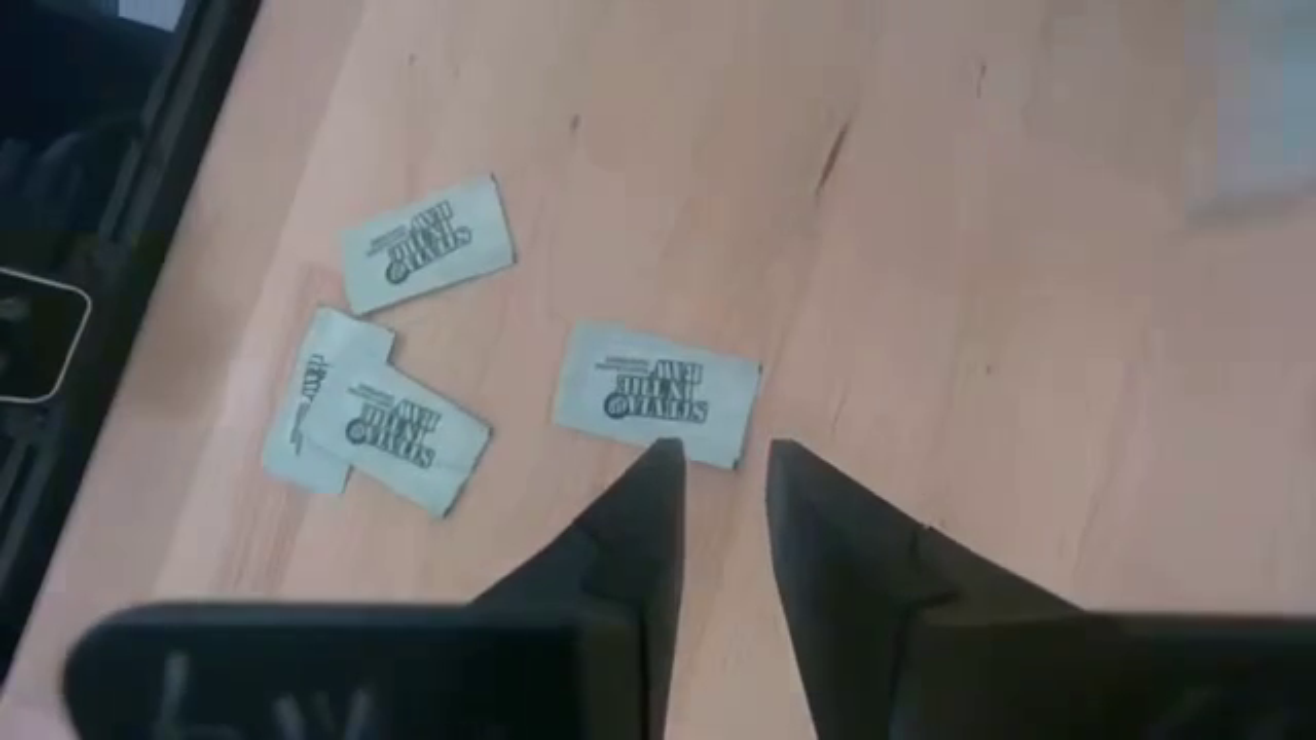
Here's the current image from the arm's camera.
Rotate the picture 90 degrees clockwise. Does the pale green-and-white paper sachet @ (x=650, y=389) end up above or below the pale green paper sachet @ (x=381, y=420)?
below

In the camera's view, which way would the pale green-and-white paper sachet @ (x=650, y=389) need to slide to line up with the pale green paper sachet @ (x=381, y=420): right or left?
left

